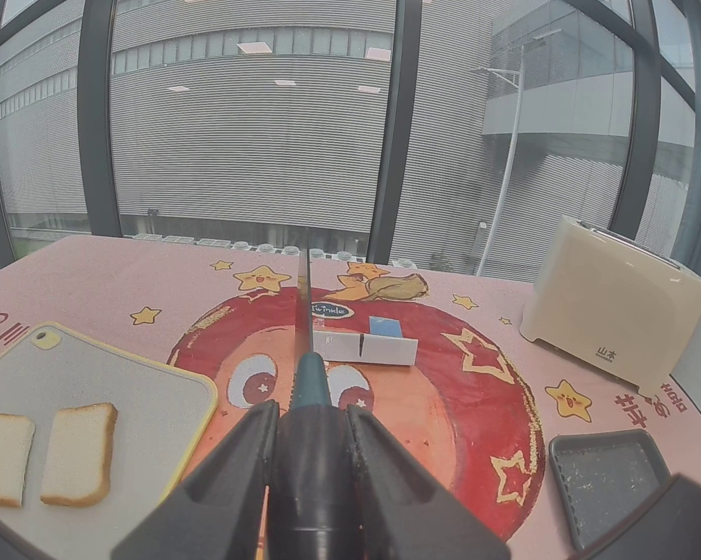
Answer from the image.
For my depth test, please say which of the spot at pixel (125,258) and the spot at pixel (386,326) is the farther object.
the spot at pixel (125,258)
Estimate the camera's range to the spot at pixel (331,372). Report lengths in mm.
236mm
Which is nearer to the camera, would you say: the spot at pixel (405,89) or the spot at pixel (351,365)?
the spot at pixel (351,365)
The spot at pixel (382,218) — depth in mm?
1045mm
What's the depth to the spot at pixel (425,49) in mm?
838mm
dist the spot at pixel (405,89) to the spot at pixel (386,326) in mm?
921mm
